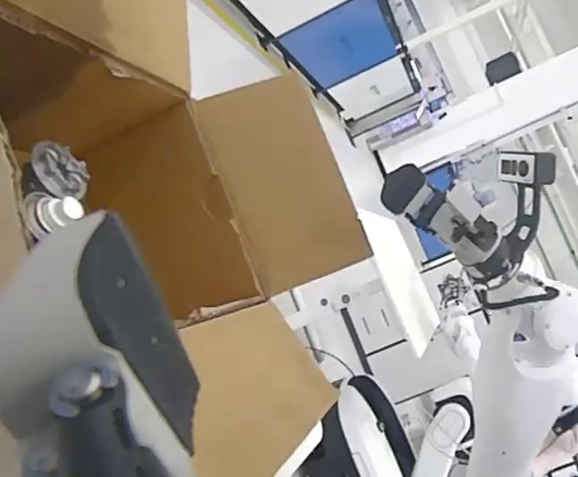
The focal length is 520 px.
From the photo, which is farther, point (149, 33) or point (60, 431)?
point (149, 33)

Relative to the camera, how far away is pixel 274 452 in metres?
0.389

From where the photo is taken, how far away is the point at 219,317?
448 millimetres

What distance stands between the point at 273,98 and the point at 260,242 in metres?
0.160

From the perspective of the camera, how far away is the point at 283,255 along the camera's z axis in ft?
1.850

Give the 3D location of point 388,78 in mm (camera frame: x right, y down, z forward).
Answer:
(1128, -1838, 5856)

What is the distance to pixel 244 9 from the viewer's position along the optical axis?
13.228ft

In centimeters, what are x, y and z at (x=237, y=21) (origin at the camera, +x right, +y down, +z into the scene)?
(-39.7, -169.7, 414.9)

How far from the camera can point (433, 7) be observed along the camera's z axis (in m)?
5.932

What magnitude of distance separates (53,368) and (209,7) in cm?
396.9

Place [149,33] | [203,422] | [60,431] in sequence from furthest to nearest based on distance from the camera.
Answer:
[149,33] → [203,422] → [60,431]

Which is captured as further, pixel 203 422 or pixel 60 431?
pixel 203 422

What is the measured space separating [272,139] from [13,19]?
0.271 meters

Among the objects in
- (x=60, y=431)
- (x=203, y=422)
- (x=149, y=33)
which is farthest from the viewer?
(x=149, y=33)

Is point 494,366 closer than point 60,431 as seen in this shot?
No

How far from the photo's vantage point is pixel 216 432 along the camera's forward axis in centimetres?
35.4

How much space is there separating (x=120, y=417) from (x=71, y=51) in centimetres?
40.2

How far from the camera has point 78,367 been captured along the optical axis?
0.291 feet

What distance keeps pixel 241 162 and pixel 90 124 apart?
0.148 metres

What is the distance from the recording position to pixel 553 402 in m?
0.575

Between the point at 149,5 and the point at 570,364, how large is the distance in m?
0.589

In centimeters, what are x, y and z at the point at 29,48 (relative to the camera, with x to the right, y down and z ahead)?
(-18.4, -13.6, 40.3)

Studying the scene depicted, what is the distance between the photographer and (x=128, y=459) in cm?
8.0
